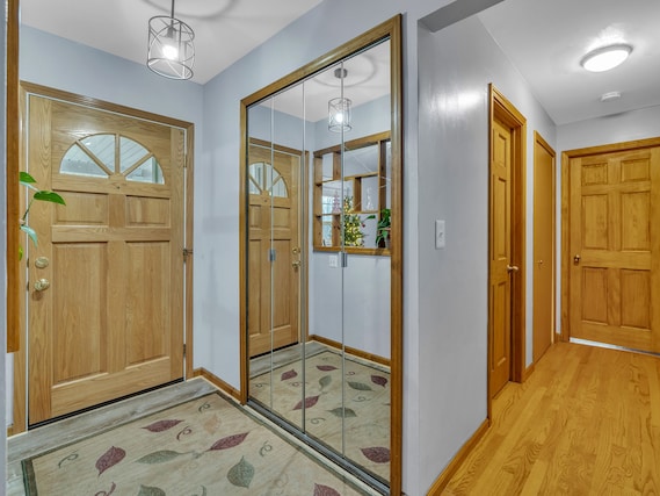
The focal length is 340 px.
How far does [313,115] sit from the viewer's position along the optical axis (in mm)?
1965

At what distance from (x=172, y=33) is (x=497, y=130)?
2.20 m

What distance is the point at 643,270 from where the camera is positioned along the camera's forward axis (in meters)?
3.42

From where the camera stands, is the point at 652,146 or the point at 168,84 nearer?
the point at 168,84

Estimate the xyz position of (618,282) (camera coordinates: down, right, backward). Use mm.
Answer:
(373, 3091, -3578)

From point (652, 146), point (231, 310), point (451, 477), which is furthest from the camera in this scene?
point (652, 146)

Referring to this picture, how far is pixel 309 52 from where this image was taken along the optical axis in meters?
1.94

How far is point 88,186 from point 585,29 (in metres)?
3.32

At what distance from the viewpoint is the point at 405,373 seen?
59.6 inches

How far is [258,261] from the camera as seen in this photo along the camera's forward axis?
235cm

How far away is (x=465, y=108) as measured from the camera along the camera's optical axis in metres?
1.86

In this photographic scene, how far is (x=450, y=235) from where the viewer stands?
171cm

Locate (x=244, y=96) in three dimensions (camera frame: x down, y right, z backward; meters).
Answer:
(-1.06, -0.61, -2.41)

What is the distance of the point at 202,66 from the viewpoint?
8.38ft

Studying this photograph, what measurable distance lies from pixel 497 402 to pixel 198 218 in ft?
8.82

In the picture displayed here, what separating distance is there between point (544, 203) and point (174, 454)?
3750 mm

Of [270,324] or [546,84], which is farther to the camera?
[546,84]

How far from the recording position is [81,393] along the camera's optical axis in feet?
7.60

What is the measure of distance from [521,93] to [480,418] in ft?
7.97

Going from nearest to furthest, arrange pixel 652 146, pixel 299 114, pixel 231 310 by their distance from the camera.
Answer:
pixel 299 114 < pixel 231 310 < pixel 652 146

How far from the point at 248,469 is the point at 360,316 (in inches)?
37.8

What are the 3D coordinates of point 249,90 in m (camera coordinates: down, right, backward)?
(-1.10, -0.56, -2.37)

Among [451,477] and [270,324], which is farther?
[270,324]
